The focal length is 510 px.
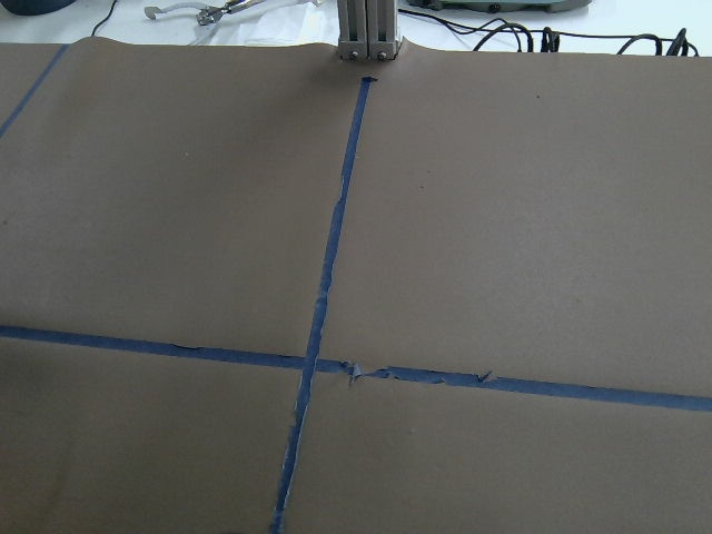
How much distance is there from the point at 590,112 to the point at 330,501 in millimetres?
444

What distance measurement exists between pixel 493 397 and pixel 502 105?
12.59 inches

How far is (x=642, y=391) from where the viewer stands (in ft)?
1.191

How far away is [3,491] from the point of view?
0.353 metres

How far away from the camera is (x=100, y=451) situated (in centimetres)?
36.5

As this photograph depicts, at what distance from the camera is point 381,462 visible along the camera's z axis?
348 millimetres

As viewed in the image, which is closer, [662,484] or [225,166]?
[662,484]

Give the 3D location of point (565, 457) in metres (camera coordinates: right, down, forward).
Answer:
(0.138, 0.128, 0.342)

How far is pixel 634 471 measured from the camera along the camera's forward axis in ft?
1.095

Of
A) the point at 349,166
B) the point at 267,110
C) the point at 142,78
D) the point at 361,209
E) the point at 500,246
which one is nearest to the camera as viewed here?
the point at 500,246

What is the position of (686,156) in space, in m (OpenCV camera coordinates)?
(0.311, -0.103, 0.484)

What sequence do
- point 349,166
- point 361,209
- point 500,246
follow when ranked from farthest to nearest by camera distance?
point 349,166
point 361,209
point 500,246

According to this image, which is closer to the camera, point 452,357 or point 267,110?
point 452,357

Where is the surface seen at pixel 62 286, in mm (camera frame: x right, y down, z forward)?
(-257, 18, 449)

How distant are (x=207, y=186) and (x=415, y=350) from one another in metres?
0.263

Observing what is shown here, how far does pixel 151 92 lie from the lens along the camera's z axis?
59.3 centimetres

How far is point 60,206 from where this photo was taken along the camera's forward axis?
0.503 m

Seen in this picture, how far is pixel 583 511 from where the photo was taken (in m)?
0.323

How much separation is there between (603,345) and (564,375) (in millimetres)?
41

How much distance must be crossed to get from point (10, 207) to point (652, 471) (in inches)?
23.38

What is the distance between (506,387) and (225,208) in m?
0.296

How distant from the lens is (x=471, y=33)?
0.781 m

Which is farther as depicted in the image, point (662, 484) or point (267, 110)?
point (267, 110)
